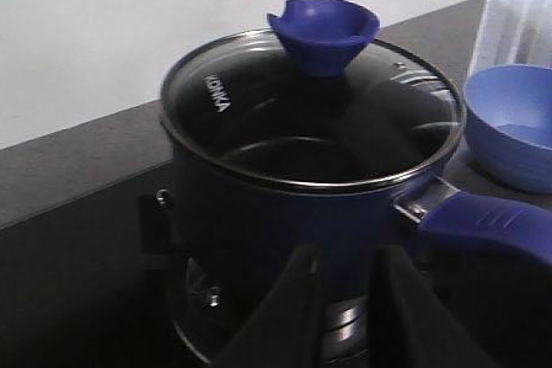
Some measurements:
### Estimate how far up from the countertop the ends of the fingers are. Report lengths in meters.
0.230

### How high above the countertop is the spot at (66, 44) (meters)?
0.077

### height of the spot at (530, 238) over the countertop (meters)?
0.151

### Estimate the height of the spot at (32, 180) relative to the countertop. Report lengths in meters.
0.000

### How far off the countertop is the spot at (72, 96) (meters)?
0.027

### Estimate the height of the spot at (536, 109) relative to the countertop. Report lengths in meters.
0.030

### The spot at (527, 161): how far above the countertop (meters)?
0.045

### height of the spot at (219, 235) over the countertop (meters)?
0.096

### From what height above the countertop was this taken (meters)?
0.320

